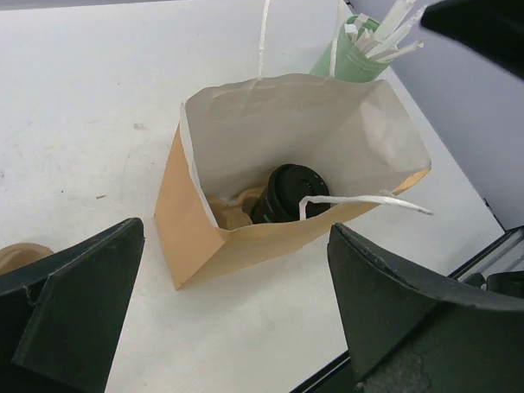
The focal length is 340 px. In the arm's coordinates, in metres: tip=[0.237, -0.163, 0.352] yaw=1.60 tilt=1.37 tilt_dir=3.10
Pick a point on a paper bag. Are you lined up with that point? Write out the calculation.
Paper bag: at (352, 131)
Going straight down, the gripper lands at: (156, 314)
Offset right in the picture ≈ 0.173 m
Offset up in the picture ≈ 0.182 m
Picture right, in the arm's axes = (cos(yaw), sin(yaw)) = (cos(1.60), sin(1.60)) = (-0.029, 1.000)
Picture up, in the arm's axes = (-sin(yaw), cos(yaw)) = (-1.000, -0.029)
Move = offset right · picture right + offset up · picture up = 0.173 · (-0.029, 1.000) + 0.182 · (-1.000, -0.029) = (-0.187, 0.168) m
Goal = tip + move = (0.237, -0.163) + (-0.187, 0.168) = (0.050, 0.005) m
Length of the move = √((-0.187)² + 0.168²) = 0.251 m
Lined up (within 0.02 m)? 0.251 ≥ 0.02, so no
